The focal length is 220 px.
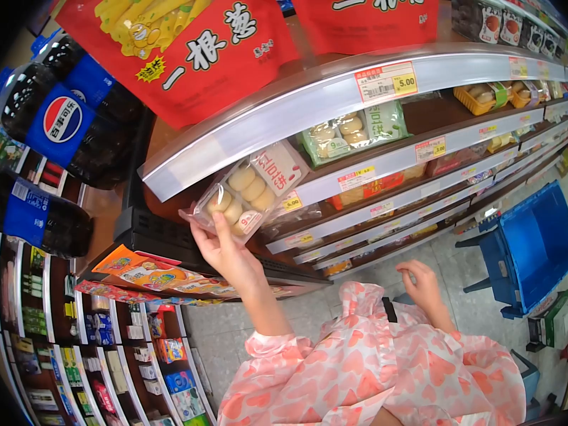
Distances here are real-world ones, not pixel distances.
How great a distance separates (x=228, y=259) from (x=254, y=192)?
99 millimetres

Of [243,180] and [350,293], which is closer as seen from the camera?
[243,180]

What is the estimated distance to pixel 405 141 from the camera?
0.30 m

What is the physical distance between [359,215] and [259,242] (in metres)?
0.28

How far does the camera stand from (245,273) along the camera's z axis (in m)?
0.27

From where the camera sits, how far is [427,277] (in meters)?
0.36

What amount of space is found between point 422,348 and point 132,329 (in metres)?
1.81

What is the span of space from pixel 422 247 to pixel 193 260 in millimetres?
1449

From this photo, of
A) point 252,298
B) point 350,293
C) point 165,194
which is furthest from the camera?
point 350,293

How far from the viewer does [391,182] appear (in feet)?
1.50

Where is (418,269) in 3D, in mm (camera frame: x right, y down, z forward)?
(270, 114, 369)

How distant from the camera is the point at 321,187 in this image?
348mm

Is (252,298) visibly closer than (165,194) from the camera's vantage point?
No

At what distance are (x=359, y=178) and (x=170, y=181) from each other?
279 millimetres

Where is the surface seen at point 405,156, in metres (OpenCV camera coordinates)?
(0.199, -0.095, 0.312)

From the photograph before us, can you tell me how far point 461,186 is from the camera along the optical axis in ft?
1.91

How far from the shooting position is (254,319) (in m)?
0.30

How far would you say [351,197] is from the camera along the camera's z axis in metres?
0.49

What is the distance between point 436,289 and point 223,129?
1.572 ft

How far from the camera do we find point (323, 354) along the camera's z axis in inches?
10.27

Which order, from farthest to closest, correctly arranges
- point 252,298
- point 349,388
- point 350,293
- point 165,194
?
point 350,293, point 252,298, point 165,194, point 349,388

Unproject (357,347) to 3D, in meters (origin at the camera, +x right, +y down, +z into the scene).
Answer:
(0.099, 0.185, 0.246)
